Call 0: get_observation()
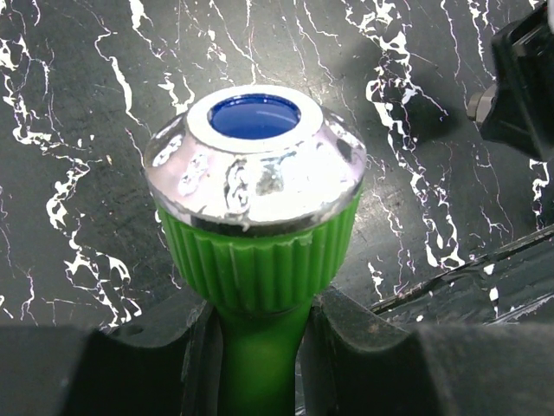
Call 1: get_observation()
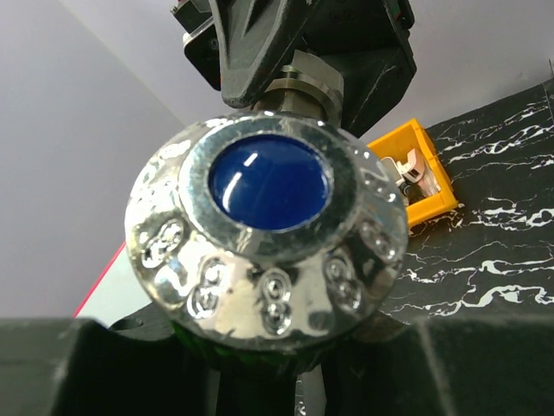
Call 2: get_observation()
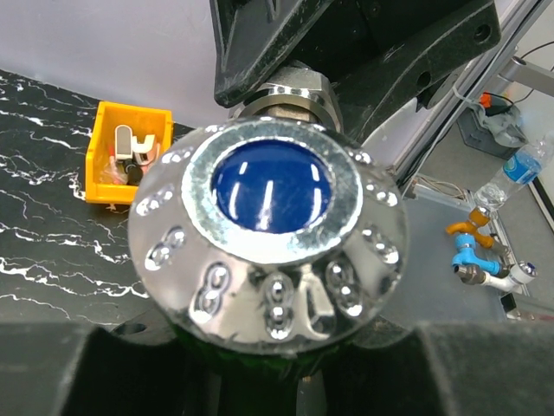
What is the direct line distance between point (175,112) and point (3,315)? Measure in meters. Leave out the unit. 0.494
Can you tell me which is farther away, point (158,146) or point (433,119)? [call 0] point (433,119)
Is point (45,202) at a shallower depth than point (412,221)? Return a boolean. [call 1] False
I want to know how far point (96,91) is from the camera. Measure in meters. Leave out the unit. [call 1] 0.809
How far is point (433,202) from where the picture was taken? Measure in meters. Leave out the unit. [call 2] 0.858
